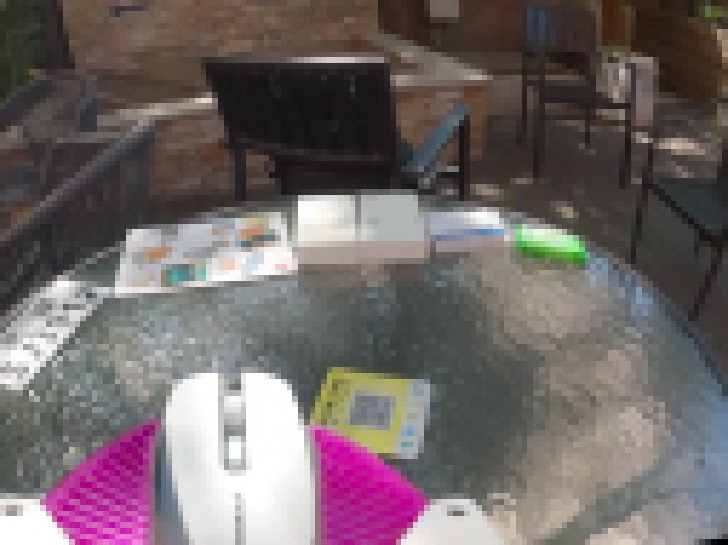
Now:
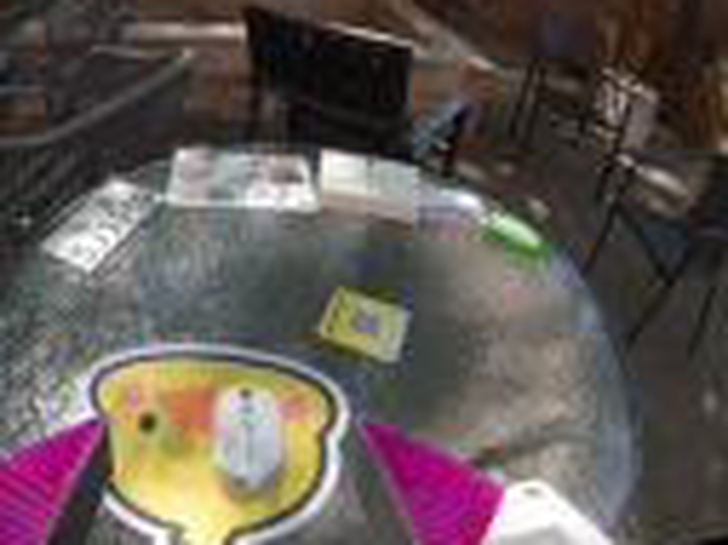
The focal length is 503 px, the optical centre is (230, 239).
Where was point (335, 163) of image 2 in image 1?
[314, 209]
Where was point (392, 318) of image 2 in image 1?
[410, 395]
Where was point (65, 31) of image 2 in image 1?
[43, 131]
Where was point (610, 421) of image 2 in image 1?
[715, 451]
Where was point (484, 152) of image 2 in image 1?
[498, 168]
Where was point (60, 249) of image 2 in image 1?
out of view
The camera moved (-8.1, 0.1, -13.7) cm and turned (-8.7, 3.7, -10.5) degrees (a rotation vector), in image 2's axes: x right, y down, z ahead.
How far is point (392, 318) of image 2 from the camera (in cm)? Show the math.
In image 1: (410, 395)
Lens distortion: too large to triangulate
Estimated depth: about 54.0 cm
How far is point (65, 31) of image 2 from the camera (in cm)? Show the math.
In image 1: (43, 131)
Lens distortion: too large to triangulate
Estimated depth: about 219.4 cm
